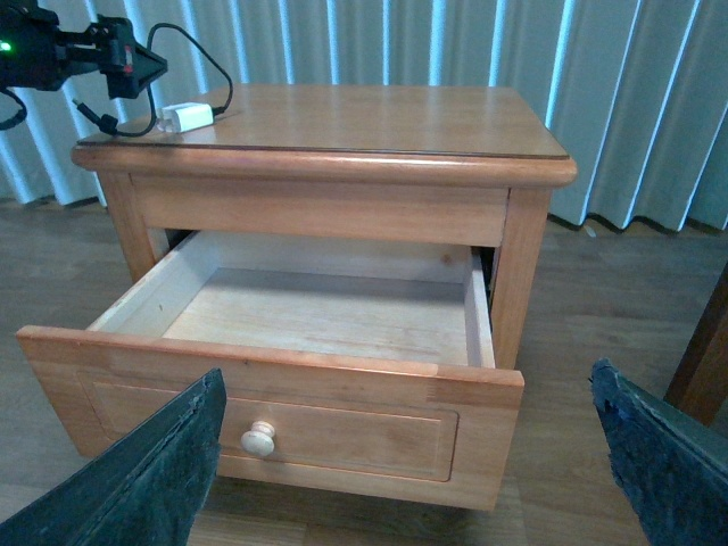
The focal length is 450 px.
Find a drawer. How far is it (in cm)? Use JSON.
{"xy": [341, 427], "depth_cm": 33.1}
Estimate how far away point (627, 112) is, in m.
1.205
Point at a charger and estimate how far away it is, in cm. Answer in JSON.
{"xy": [188, 116], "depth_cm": 47.3}
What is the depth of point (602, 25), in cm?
107.8
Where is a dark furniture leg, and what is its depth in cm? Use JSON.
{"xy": [706, 341], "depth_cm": 56.4}
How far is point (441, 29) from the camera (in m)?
1.134
